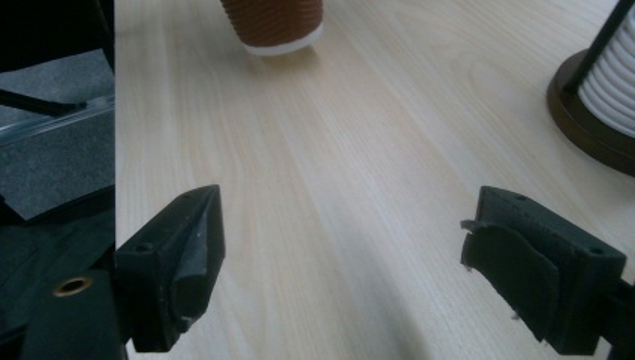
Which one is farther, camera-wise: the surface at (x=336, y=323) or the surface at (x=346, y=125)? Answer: surface at (x=346, y=125)
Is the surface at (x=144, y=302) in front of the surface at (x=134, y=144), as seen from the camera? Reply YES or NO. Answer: YES
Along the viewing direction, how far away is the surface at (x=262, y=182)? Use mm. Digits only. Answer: 193
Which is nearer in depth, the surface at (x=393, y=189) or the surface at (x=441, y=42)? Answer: surface at (x=393, y=189)
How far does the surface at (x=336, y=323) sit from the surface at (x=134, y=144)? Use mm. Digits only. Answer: 177
